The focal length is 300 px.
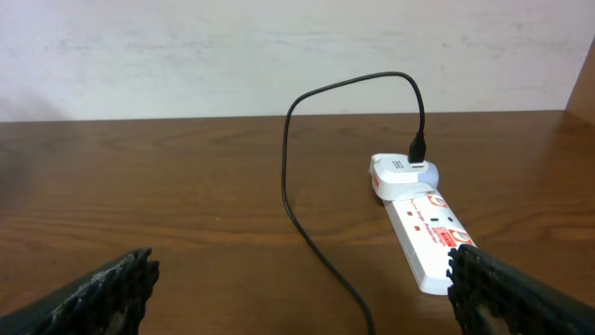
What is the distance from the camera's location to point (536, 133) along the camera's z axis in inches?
20.50

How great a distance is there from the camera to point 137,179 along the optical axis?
0.433m

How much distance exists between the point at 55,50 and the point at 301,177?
0.515 m

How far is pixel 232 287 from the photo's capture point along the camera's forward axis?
27.5 cm

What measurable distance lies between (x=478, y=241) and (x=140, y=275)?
0.333m

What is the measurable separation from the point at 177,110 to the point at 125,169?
0.632ft

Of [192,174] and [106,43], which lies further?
[106,43]

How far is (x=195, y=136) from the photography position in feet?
1.792

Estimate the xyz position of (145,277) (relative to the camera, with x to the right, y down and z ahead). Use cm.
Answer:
(-4.7, 3.5, 9.4)

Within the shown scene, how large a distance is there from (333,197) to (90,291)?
32.5 centimetres

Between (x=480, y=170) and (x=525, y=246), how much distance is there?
0.144 meters

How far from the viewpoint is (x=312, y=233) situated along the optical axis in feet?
1.082

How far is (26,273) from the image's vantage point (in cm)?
29.7

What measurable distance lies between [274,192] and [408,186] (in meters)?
0.164

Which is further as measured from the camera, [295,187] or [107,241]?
[295,187]

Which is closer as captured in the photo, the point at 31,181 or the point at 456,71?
the point at 31,181

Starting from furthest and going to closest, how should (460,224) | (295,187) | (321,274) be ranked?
1. (295,187)
2. (460,224)
3. (321,274)

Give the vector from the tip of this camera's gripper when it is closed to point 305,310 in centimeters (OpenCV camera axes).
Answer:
(0.9, 8.7, 15.8)

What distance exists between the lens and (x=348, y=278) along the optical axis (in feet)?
0.915

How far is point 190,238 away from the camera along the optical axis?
12.96 inches

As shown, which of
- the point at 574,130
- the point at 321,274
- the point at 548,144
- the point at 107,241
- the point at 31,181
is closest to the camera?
the point at 321,274

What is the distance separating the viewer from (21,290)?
28.1 cm

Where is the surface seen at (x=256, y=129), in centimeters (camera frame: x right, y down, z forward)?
(-7.1, -6.7, 56.0)

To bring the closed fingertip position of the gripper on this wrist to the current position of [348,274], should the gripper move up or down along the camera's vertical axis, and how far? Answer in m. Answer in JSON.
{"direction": "down", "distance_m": 0.067}

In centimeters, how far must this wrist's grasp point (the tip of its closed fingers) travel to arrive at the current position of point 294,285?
19.5

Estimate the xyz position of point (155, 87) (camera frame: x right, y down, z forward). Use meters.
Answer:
(-0.269, -0.153, 0.582)

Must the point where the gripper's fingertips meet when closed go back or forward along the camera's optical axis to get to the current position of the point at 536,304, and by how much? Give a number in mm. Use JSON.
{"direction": "back", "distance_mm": 34}
